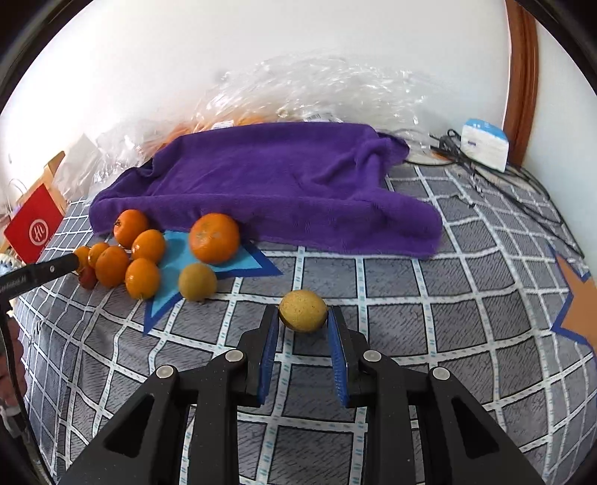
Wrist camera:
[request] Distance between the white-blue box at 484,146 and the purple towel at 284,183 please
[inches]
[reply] The distance is about 13 in.
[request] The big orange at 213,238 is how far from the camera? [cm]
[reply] Depth: 16 cm.
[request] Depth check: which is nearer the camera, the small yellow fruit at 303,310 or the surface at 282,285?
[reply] The closer one is the small yellow fruit at 303,310.
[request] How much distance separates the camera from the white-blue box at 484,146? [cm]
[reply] Maybe 25 cm.
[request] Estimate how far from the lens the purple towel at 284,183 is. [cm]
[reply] About 23 cm.
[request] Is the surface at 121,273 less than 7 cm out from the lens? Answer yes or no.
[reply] No.
